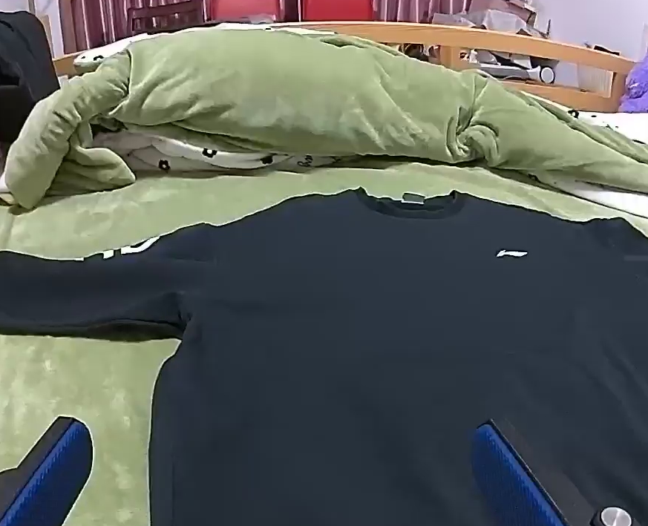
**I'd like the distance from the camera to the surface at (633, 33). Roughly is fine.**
133 cm

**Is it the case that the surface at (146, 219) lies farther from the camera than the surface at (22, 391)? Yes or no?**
yes

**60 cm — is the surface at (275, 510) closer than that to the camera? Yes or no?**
yes

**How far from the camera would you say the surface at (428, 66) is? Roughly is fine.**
85 cm

